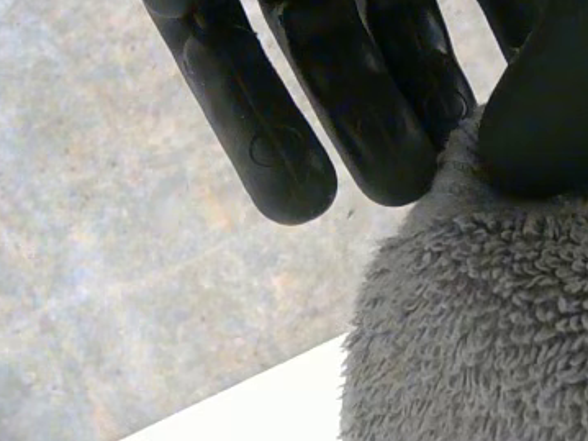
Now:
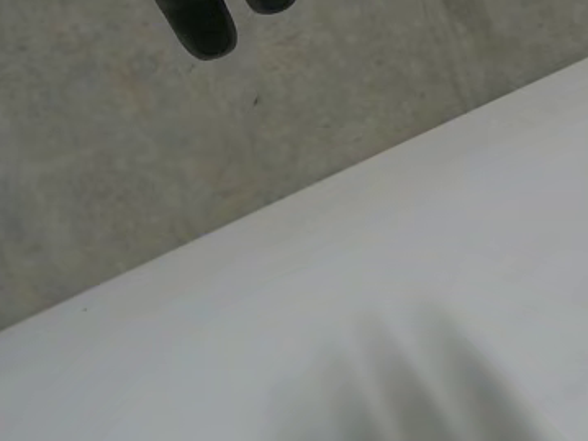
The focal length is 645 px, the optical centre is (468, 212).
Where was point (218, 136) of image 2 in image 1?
[309, 252]
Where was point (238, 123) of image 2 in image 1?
[330, 237]
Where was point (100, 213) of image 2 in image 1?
[183, 336]
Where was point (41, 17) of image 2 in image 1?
[133, 131]
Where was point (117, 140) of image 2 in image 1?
[203, 257]
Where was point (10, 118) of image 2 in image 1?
[97, 236]
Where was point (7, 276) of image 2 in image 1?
[85, 402]
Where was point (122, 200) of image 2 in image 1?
[205, 321]
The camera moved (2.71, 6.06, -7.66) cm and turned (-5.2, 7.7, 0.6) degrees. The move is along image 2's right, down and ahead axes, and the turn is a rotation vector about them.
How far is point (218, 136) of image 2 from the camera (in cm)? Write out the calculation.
Same point in image 1: (309, 252)
Lens distortion: small
With the camera's turn undone = (309, 252) rotated by (5.2, -7.7, -0.6) degrees = (214, 196)
Disparity in y = 196 - 136 = 60 px
Pixels from centre = 196 - 212 = -16 px
Depth = (focal length · move down - pixels from centre · move ahead) / disparity = (645 · 6.06 - (-16) · (-7.66)) / 60 = (3908.7 - 122.56) / 60 = 3786.14 / 60 = 63.1 cm
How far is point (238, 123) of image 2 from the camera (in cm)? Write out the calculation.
Same point in image 1: (330, 237)
Lens distortion: small
With the camera's turn undone = (330, 237) rotated by (5.2, -7.7, -0.6) degrees = (236, 180)
Disparity in y = 180 - 123 = 57 px
Pixels from centre = 180 - 212 = -32 px
Depth = (focal length · move down - pixels from centre · move ahead) / disparity = (645 · 6.06 - (-32) · (-7.66)) / 57 = (3908.7 - 245.12) / 57 = 3663.58 / 57 = 64.3 cm
